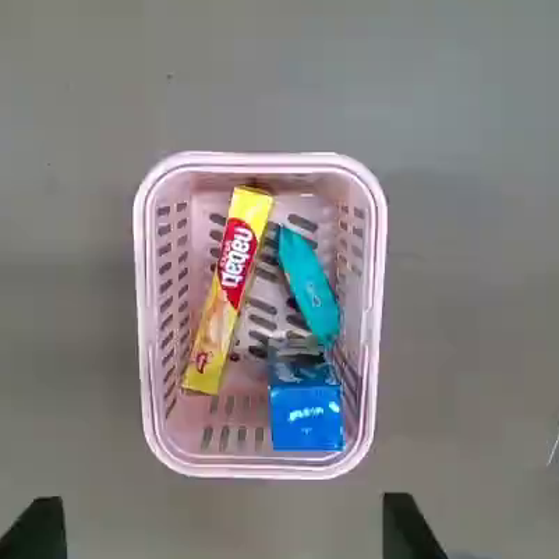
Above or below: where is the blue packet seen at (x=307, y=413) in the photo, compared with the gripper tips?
Above

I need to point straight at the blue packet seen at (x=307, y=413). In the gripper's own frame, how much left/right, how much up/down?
Right: 47 mm / down: 61 mm

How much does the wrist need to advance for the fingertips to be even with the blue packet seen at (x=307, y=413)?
273 mm

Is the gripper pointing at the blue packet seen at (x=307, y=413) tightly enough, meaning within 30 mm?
No

